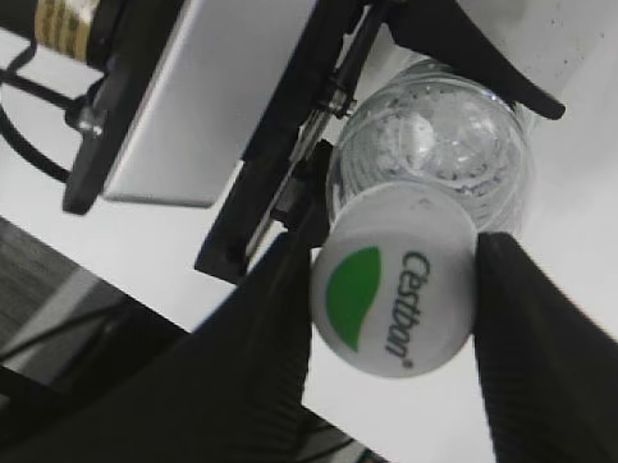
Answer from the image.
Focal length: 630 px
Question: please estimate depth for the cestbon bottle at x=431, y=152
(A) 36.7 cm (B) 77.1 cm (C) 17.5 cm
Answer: C

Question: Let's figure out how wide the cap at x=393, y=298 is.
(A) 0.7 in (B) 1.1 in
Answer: B

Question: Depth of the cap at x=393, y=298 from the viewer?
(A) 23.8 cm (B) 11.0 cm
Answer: B

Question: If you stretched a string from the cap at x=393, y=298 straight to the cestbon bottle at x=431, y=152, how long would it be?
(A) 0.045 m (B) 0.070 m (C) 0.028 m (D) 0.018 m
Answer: B

